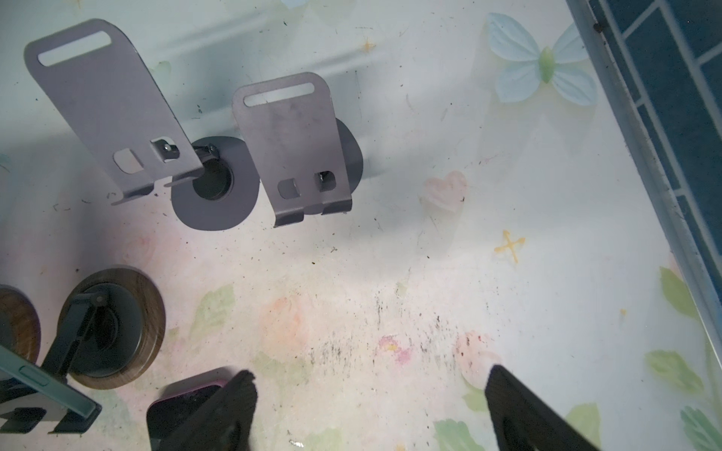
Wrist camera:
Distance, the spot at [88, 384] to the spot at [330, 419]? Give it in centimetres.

20.4 centimetres.

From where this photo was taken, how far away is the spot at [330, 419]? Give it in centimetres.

20.4 centimetres.

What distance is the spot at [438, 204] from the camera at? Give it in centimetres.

21.9 centimetres.

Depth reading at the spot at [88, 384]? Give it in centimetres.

21.2 centimetres.

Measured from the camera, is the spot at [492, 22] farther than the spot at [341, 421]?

Yep.

